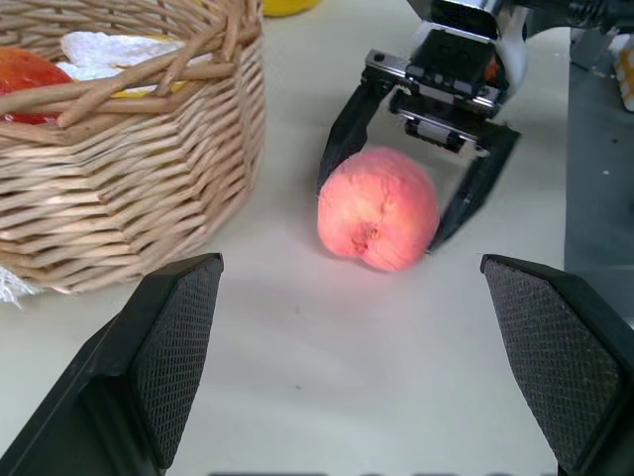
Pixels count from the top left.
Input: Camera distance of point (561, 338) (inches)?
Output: 2.8in
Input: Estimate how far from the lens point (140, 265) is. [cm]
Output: 18.8cm
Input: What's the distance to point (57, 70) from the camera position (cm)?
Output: 15.9cm
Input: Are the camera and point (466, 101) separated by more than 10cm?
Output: Yep
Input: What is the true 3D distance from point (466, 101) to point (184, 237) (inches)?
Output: 6.3in
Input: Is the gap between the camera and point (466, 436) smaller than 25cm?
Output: Yep
